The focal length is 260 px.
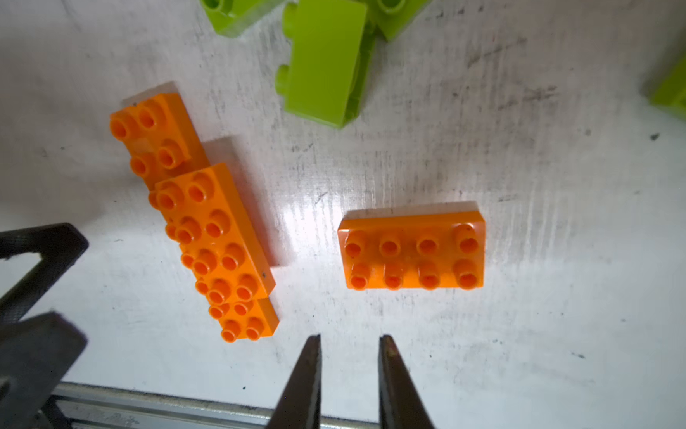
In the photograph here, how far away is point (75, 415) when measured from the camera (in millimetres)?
257

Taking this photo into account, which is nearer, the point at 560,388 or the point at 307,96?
the point at 307,96

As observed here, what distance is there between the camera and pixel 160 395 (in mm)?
224

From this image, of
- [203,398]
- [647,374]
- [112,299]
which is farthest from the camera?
[203,398]

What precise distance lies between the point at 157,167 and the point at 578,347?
0.749 ft

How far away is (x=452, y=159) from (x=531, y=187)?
0.116ft

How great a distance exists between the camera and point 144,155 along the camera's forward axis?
0.123 meters

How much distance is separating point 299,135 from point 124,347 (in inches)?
8.15

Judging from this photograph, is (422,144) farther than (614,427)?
No

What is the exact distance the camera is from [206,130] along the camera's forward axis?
0.128 meters

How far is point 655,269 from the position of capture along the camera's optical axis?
11.2 cm

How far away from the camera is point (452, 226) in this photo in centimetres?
10.7

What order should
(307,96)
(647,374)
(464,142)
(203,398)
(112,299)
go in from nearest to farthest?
(307,96), (464,142), (647,374), (112,299), (203,398)

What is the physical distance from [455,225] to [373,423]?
0.153m

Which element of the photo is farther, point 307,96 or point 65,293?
point 65,293

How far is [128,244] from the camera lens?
0.535 feet

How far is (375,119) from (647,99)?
10.0 cm

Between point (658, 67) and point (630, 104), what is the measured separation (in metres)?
0.013

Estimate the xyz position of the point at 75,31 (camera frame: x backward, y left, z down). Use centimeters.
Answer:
(-12.1, 12.3, -7.9)

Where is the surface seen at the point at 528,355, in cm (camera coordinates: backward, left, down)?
(-14.1, -10.2, 7.1)

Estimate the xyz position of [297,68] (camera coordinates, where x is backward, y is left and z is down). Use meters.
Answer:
(-0.077, 0.013, -0.040)

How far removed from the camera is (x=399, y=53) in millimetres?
100

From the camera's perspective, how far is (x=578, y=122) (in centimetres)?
9.7
